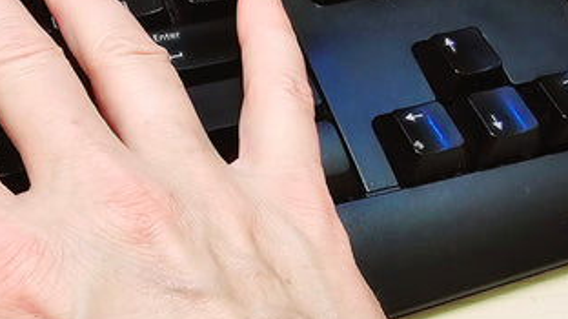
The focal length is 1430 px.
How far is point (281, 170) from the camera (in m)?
0.33
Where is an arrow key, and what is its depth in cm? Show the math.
Pixel: (421, 143)
Edges: (377, 119), (465, 166)
Size in the image = sqrt((465 - 377)**2 + (166 - 119)**2) = 100 px
Actual size ~ 2.3 cm
Depth = focal length * actual size / size in the image = 1430 * 2.3 / 100 = 32.9 cm
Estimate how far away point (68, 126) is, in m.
0.32
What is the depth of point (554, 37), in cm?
34.7
